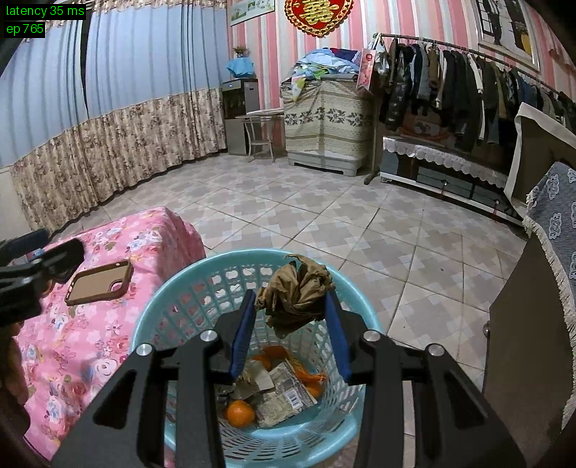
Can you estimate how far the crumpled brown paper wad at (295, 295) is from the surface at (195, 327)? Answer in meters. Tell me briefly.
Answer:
Around 0.209 m.
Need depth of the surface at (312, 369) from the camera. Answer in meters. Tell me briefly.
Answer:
It's about 0.349 m away.
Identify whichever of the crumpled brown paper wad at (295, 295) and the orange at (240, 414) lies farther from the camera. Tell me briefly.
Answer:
My answer is the orange.
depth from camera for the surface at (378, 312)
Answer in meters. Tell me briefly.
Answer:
0.760 m from the camera.
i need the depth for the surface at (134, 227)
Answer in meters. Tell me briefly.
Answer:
Close to 0.396 m.
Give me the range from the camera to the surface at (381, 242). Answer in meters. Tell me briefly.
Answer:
It's 1.109 m away.
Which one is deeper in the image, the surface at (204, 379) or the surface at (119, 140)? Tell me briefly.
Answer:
Farther: the surface at (119, 140)
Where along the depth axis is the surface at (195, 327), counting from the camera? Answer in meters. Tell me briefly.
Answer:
Looks like 0.259 m.
